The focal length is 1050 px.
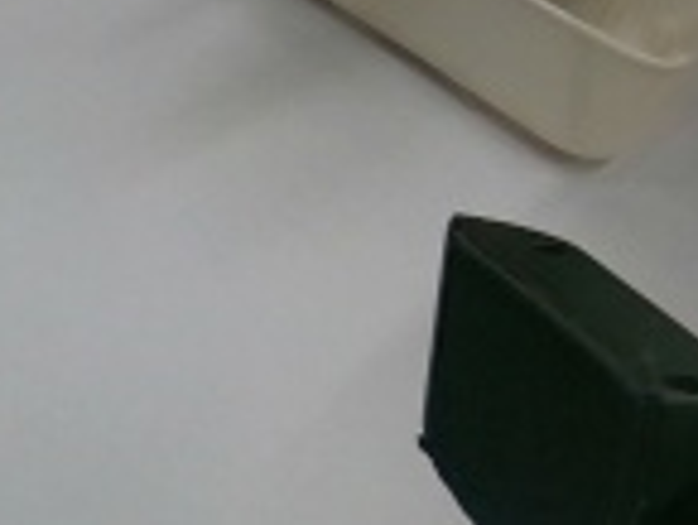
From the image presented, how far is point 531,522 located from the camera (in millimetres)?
97

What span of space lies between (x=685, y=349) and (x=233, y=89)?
0.316 metres

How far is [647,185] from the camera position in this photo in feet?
1.448

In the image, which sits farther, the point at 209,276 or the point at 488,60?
the point at 488,60

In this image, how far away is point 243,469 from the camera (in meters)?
0.265

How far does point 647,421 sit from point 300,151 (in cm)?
30.1

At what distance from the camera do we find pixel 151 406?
268mm

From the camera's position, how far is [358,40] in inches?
17.60

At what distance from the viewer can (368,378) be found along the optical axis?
12.07 inches

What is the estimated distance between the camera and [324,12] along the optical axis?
1.494ft

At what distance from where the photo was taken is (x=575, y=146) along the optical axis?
421 mm

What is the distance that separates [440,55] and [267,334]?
6.79 inches

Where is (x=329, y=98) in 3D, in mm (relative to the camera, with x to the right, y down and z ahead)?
(-9, -62, 410)

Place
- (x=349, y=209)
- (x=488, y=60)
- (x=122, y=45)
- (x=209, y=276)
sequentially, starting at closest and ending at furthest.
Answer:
(x=209, y=276)
(x=349, y=209)
(x=122, y=45)
(x=488, y=60)

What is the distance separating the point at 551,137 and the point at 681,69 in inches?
1.92

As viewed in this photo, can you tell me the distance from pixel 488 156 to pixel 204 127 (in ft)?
0.368

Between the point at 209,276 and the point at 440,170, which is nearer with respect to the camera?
the point at 209,276

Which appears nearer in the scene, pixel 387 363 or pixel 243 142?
pixel 387 363

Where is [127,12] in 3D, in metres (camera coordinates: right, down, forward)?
(-0.086, -0.097, 0.405)

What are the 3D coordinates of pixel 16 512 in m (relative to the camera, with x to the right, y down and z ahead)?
(-0.076, 0.058, 0.230)

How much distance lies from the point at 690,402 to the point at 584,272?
22 millimetres

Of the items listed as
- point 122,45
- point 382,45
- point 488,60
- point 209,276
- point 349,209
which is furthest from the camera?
point 382,45

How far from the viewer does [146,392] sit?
0.271m
